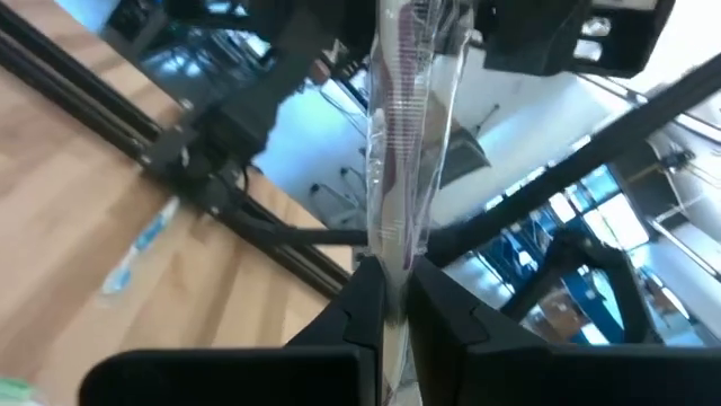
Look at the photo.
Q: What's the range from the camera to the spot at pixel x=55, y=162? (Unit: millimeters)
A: 393 mm
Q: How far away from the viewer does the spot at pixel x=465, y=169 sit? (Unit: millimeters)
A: 2474 mm
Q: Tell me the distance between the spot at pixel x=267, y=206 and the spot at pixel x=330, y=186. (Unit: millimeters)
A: 2266 mm
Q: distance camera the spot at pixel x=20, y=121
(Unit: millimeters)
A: 392 mm
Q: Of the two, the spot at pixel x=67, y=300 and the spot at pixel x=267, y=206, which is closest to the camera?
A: the spot at pixel x=67, y=300
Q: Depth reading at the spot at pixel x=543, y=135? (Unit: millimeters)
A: 4189 mm
